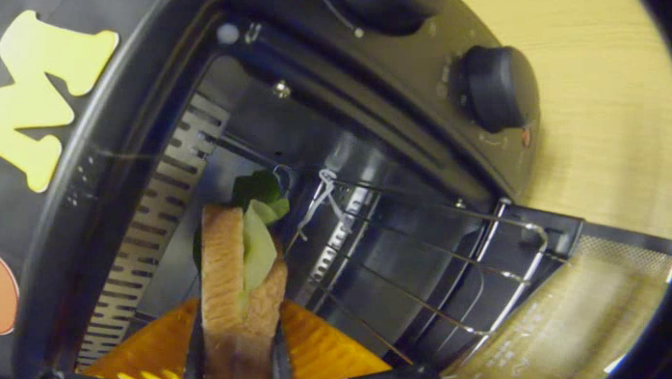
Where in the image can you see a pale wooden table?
[584, 48]

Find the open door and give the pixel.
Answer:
(565, 328)

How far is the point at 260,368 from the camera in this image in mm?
98

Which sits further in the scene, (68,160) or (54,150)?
(54,150)

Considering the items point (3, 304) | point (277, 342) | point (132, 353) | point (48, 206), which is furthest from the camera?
point (3, 304)

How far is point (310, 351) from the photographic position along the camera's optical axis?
9.7cm

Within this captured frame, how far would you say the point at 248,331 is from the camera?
4.04 inches

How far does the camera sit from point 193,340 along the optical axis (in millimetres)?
92

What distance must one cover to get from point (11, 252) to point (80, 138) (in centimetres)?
60.0

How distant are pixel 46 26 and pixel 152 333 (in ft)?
2.244

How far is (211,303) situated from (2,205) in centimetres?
58.0

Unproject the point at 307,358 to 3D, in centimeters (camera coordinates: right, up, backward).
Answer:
(-0.5, -6.4, -9.2)

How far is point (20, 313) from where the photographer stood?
0.160ft

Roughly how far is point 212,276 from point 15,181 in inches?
21.75

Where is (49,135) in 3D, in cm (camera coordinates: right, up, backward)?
(-47.0, 10.9, -36.1)

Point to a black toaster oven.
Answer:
[382,67]

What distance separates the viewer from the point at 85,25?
365mm

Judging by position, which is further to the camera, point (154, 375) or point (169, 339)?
point (169, 339)

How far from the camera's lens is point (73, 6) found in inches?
13.72

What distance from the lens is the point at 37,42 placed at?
1.084 feet
